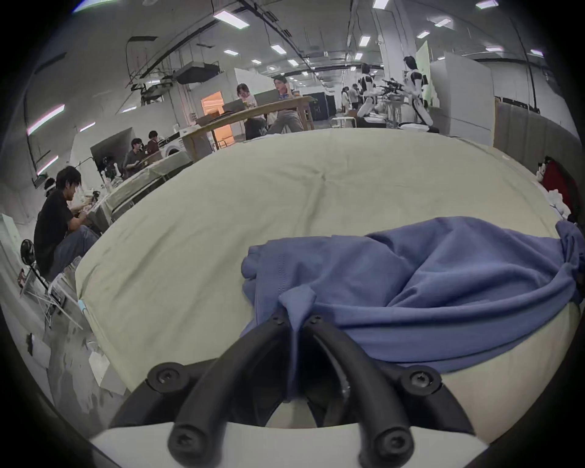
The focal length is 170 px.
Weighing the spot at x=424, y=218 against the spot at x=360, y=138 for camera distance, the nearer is the spot at x=424, y=218.
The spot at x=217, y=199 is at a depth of 31.8 cm.
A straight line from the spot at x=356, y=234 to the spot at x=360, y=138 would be 56.4 cm long.
